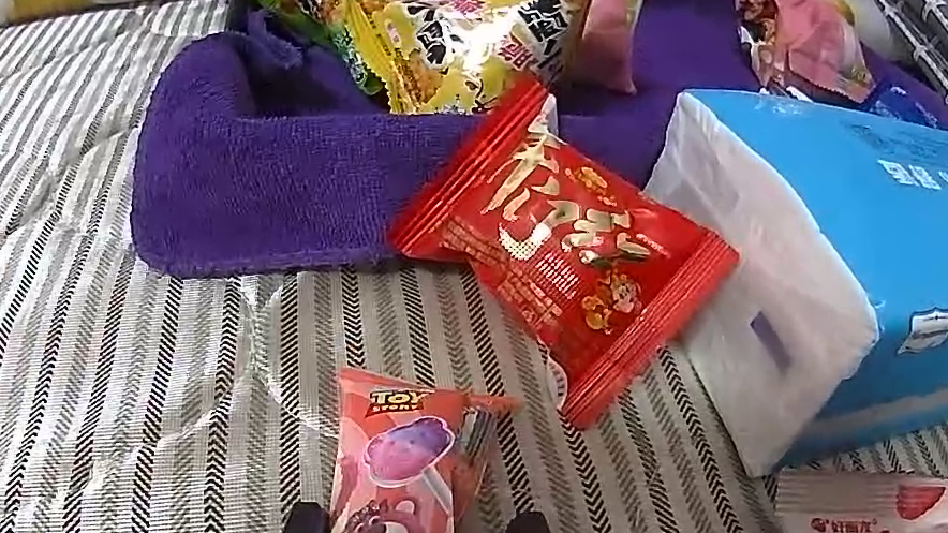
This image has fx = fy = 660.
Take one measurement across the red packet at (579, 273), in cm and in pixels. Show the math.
Actual span ≈ 6.7 cm
Opposite edges: (451, 161), (662, 345)
Apparent span = √((662 - 451)² + (345 - 161)²) = 280 px
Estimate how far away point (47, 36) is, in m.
0.277
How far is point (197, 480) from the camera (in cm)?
13.2
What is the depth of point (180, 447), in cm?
13.7
